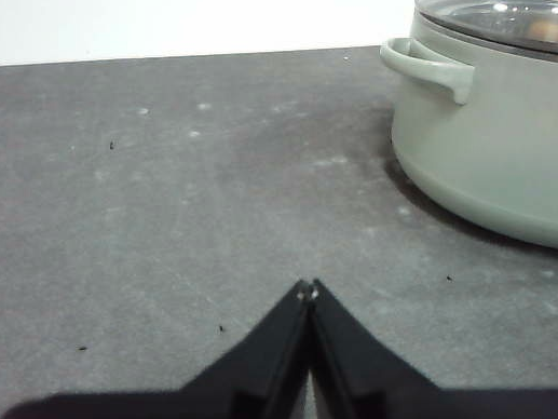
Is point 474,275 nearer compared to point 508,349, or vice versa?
point 508,349

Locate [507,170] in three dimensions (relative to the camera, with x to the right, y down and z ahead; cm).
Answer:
(14.4, -2.5, 30.1)

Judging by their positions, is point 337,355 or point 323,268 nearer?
point 337,355

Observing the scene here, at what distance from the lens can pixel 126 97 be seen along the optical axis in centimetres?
57.5

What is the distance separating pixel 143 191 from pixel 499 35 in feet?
0.925

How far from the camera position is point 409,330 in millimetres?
277

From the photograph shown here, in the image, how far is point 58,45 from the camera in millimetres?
673

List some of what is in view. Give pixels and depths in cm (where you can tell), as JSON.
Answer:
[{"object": "pot", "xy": [516, 144], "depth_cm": 29.1}, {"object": "lid", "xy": [538, 13]}]

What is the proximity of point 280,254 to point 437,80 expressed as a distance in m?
0.152

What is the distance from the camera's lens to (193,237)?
1.155 ft

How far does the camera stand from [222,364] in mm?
89

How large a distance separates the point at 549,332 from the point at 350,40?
0.591m

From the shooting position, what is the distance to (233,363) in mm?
89

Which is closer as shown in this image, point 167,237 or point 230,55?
point 167,237

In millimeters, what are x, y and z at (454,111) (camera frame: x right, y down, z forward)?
(114, -64, 312)

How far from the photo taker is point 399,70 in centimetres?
30.8

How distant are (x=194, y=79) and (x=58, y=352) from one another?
0.430 m

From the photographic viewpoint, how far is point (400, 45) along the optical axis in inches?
13.28
